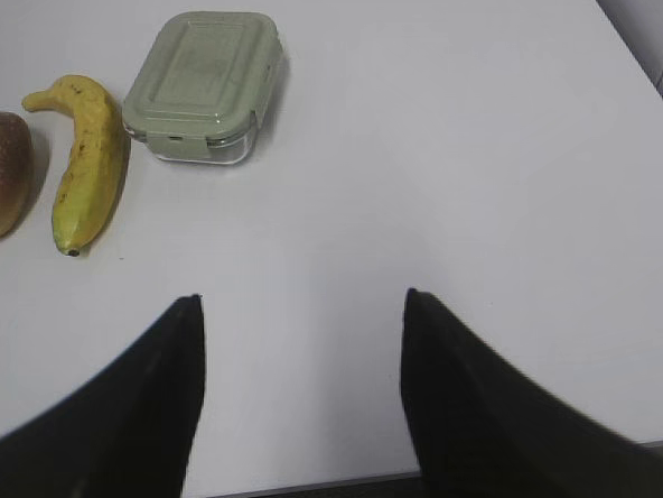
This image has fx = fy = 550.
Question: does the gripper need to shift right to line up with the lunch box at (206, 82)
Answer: no

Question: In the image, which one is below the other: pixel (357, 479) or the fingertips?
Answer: pixel (357, 479)

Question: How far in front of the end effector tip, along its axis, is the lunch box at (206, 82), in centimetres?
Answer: ~32.7 centimetres

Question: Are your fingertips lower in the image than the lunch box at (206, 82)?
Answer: yes

